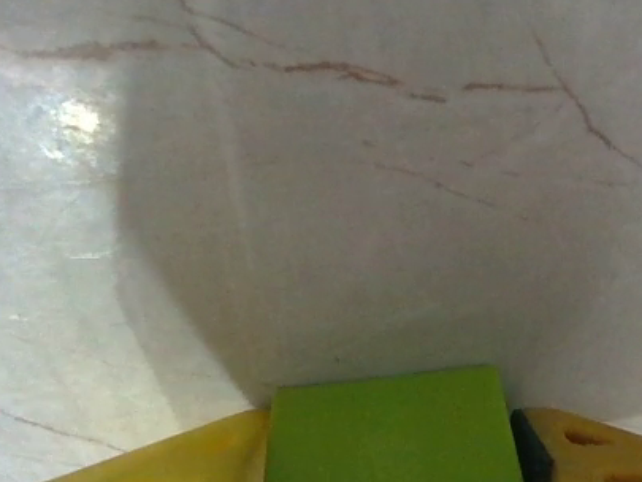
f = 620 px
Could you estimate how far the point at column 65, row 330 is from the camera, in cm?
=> around 8.4 cm
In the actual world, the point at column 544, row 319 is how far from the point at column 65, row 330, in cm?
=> around 6.2 cm
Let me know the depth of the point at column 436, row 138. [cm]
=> around 6.4 cm
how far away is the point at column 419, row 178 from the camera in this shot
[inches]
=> around 2.7 in
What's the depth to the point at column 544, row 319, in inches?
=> around 3.2 in
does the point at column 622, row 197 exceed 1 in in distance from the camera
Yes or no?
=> yes
